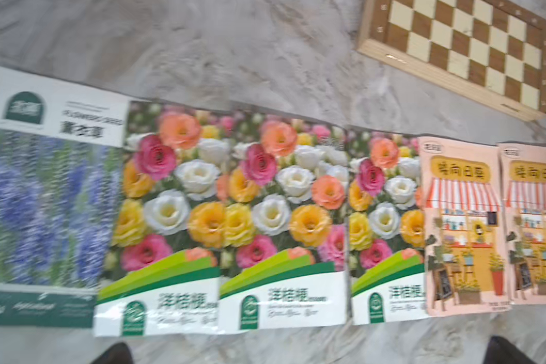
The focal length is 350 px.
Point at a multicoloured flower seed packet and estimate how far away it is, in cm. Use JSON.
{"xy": [177, 226], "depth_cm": 28.5}
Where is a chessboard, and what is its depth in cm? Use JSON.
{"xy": [439, 26], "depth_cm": 38.0}
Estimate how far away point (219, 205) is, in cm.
30.0
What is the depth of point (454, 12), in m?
0.39
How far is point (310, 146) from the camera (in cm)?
33.3
